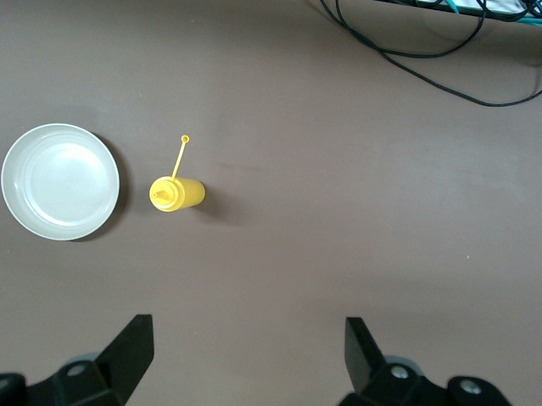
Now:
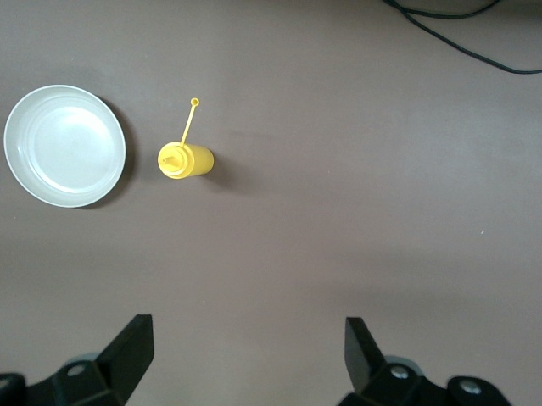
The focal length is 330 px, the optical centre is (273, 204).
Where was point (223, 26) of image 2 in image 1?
[213, 67]
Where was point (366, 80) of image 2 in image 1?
[349, 114]
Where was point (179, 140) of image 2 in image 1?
[170, 174]
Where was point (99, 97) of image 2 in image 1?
[95, 133]
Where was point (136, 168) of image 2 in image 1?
[130, 201]
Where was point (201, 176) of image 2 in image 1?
[192, 208]
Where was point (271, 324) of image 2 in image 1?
[264, 354]
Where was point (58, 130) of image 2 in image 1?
[55, 166]
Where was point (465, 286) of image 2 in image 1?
[454, 311]
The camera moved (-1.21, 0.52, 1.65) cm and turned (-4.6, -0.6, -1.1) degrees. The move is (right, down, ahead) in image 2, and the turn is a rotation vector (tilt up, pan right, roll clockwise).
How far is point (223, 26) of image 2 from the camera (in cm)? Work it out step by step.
Match in image 1: (213, 67)
Lens distortion: small
Without the rotation = (213, 67) rotated by (4.6, 0.6, 1.1) degrees = (217, 34)
Parallax in y = 34 − 26 = 8 px, too small to triangulate
Depth ≈ 53.0 cm
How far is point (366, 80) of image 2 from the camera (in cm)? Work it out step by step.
Match in image 1: (349, 114)
Lens distortion: small
Without the rotation = (349, 114) rotated by (4.6, 0.6, 1.1) degrees = (357, 86)
Parallax in x = 357 − 366 = -9 px, too small to triangulate
Depth ≈ 54.1 cm
